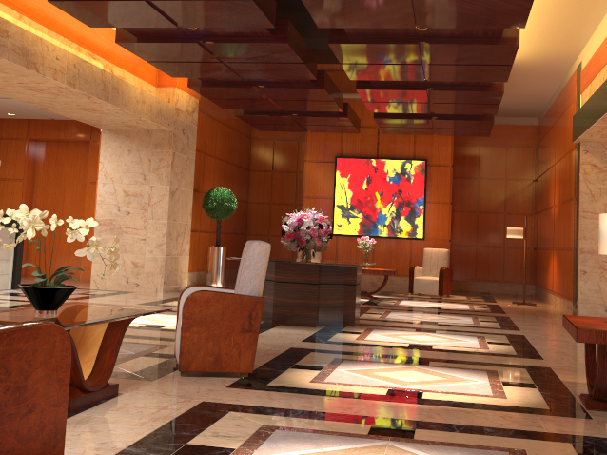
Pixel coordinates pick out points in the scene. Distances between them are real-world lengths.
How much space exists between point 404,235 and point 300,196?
364 cm

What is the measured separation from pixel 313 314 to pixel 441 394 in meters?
4.10

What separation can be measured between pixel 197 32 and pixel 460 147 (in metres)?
11.5

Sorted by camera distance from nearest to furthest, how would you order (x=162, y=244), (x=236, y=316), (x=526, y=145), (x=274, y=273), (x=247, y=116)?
(x=236, y=316), (x=274, y=273), (x=162, y=244), (x=247, y=116), (x=526, y=145)

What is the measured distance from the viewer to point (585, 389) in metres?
6.34

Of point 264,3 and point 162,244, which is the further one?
point 162,244

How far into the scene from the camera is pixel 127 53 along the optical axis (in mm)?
12929

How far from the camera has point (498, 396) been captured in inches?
230

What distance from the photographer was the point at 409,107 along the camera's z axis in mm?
13919

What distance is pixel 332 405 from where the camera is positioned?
5225 millimetres

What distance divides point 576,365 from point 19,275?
8.79 meters

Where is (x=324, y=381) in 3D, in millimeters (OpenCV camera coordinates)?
(150, 1082, 6091)

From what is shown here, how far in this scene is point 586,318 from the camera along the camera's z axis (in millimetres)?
6110

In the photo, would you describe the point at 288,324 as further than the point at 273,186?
No

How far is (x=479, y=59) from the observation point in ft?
33.3

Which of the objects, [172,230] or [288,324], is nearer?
[288,324]

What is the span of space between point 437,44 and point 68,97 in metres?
4.98

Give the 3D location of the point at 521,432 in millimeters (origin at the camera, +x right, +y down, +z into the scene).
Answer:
(1191, 1113, 4735)

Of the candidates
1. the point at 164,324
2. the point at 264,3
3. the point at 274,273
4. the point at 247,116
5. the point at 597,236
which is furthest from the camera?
the point at 247,116

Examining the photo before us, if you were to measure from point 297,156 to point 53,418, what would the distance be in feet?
57.9

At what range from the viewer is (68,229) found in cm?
476

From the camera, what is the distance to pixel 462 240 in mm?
20163

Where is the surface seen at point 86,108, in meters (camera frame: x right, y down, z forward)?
(-3.18, -1.73, 12.16)
